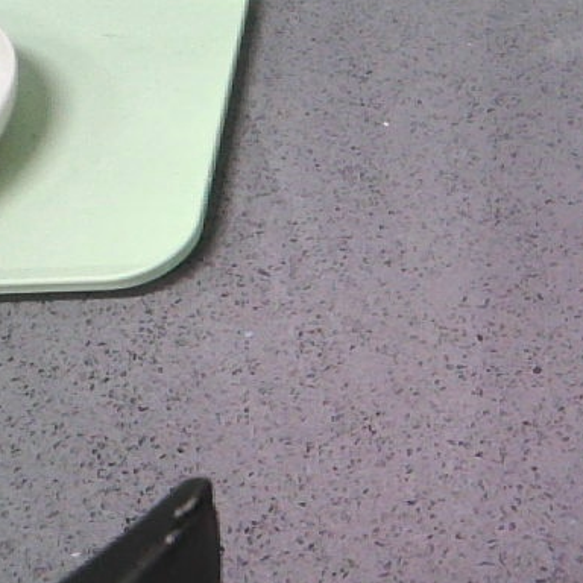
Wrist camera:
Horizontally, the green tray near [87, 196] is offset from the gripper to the left.
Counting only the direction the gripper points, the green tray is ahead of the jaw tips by 0.255 m.
